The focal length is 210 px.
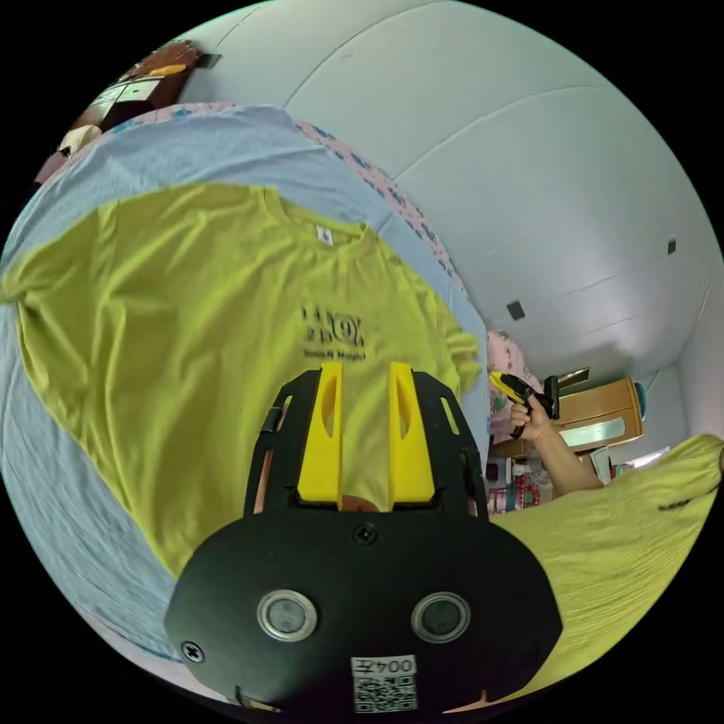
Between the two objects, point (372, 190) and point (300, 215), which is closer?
point (300, 215)

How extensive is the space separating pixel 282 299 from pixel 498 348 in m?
1.556

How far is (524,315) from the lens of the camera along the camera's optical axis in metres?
1.380

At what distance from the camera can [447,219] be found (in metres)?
0.907

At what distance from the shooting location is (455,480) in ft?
0.211

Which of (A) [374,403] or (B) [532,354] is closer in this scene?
(A) [374,403]

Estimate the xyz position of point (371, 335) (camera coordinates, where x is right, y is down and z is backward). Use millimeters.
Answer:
(10, -55, -355)

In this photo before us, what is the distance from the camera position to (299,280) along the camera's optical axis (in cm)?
28.3

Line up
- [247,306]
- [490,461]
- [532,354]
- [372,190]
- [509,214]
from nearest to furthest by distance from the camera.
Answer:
[247,306] < [372,190] < [509,214] < [532,354] < [490,461]

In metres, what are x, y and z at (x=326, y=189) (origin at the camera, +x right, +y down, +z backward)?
(-0.096, -0.444, -0.412)

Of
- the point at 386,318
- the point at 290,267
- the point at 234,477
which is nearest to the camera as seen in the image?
the point at 234,477

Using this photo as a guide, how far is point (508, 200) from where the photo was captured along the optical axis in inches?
28.08

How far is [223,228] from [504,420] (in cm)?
216.1

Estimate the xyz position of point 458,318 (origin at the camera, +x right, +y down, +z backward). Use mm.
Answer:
(324, -176, -693)

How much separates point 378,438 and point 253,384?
0.195 meters

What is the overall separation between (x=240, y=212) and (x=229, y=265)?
4.33 inches

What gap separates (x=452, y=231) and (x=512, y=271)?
0.493 meters

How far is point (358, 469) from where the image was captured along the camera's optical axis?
27.1 centimetres

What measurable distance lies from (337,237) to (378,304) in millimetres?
158

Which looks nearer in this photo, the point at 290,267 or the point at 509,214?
the point at 290,267

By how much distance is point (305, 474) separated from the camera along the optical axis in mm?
66

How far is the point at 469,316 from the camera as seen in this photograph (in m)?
0.785

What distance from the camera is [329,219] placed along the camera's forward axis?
14.62 inches
